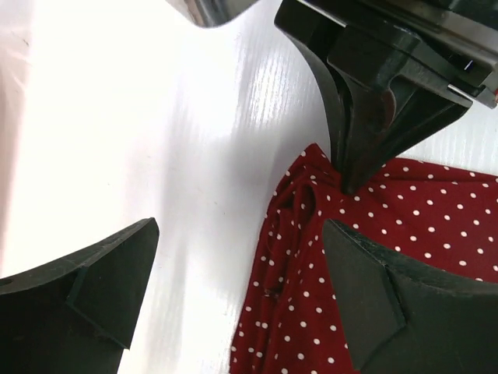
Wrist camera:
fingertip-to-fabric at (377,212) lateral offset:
84 mm right
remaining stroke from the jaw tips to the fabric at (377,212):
26 mm
